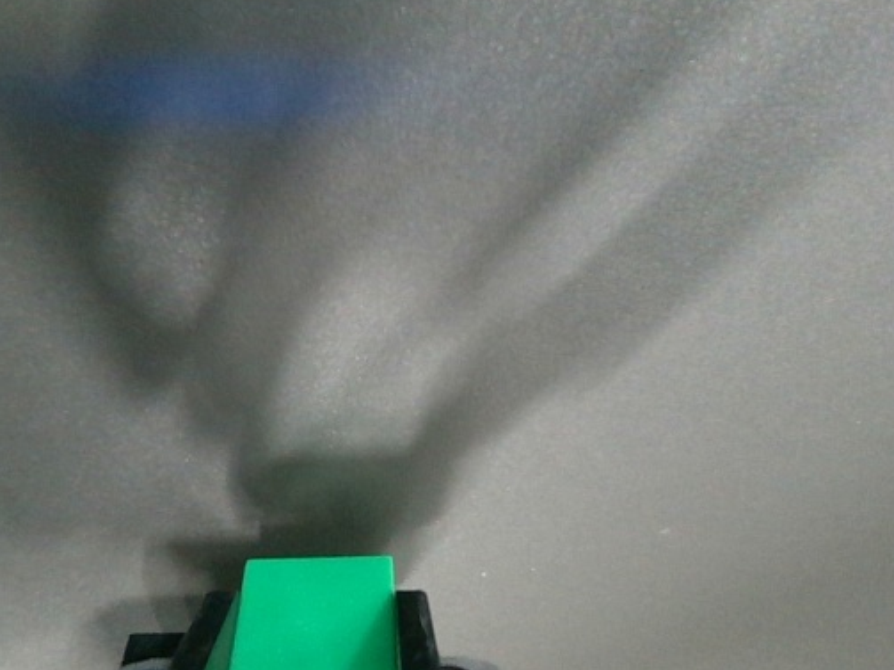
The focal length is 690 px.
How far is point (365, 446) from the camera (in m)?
0.16
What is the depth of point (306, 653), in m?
0.14
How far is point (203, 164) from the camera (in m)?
0.12
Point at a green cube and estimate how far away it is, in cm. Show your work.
Pixel: (313, 667)
Edges: (229, 667), (396, 663)
Size in pixels = √((396 − 229)² + (667 − 663)²) = 167 px
True size ≈ 3.2 cm
Depth = focal length × true size ÷ size in pixels = 690 × 3.2 ÷ 167 = 13.2 cm
